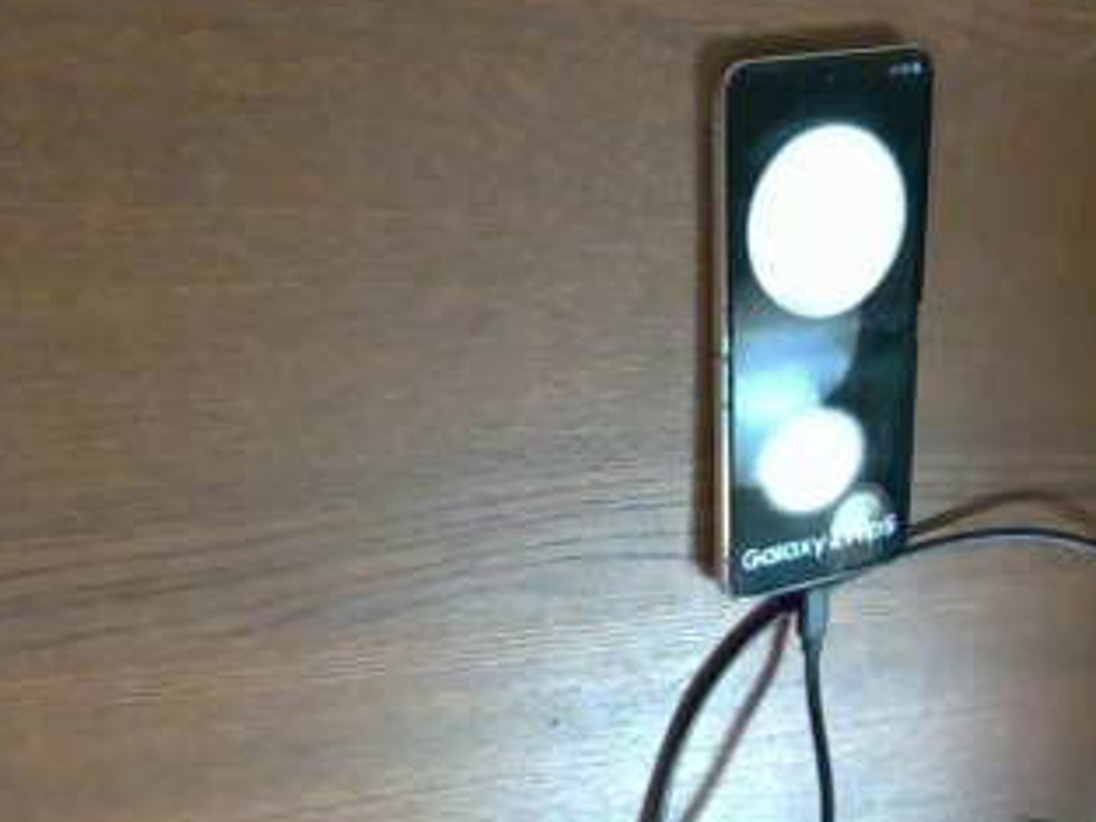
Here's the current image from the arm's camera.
If something struck the phone on its right as seen in the photo, would the phone move toward the edge or the middle of the frame? Format: JSON
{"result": "the middle"}
Starting at the middle of the photo, does the path to the phone head away from or towards the left border? Format: JSON
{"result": "away from"}
